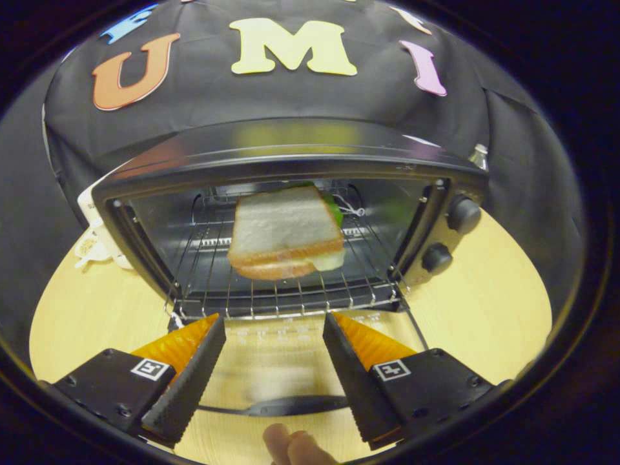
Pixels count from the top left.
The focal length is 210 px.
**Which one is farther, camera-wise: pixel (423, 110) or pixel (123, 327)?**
pixel (423, 110)

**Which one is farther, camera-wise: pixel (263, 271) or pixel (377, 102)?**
pixel (377, 102)

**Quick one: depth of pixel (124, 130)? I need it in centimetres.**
35.0

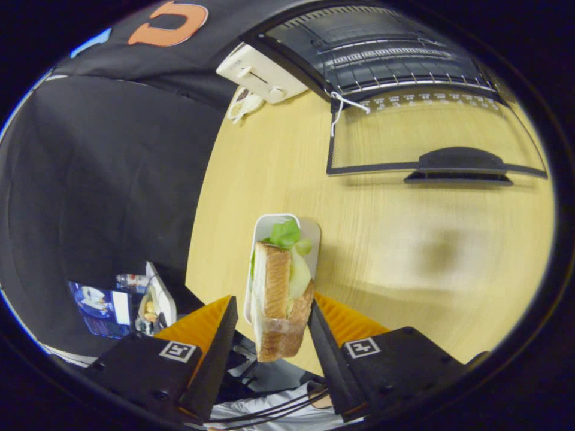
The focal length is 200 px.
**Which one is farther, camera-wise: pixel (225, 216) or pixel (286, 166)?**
pixel (225, 216)

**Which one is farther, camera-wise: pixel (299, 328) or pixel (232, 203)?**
pixel (232, 203)

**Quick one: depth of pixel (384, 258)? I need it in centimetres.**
18.0

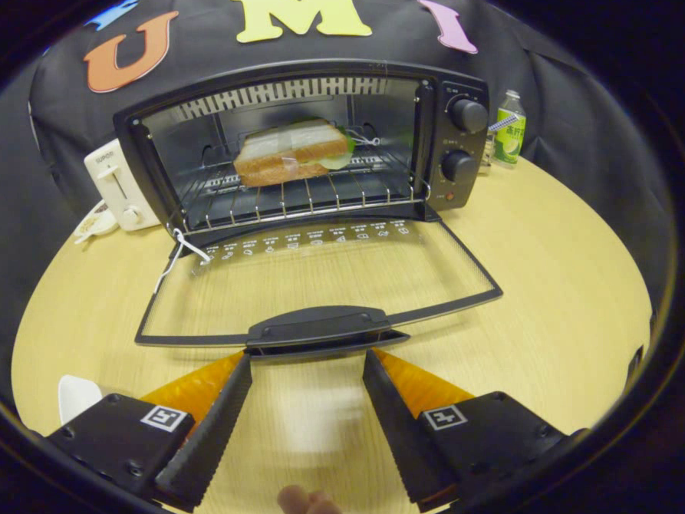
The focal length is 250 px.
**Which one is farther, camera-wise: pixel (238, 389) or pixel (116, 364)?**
pixel (116, 364)

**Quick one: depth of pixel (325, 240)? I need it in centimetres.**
24.2

